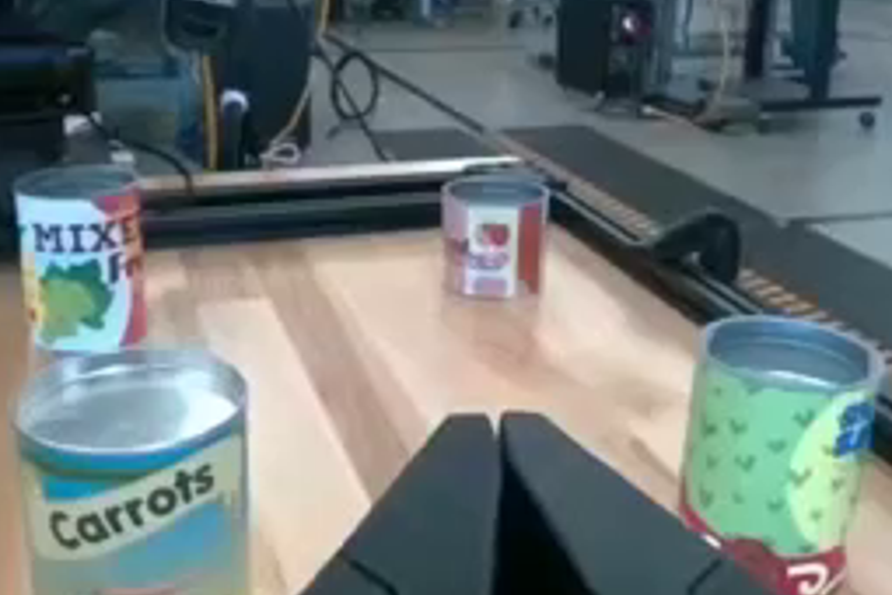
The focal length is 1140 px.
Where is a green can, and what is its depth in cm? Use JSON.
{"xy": [785, 383], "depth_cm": 37.6}
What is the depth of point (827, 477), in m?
0.385
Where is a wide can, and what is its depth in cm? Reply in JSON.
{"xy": [127, 418], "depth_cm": 31.9}
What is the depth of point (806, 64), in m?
5.028
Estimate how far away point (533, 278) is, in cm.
69.8
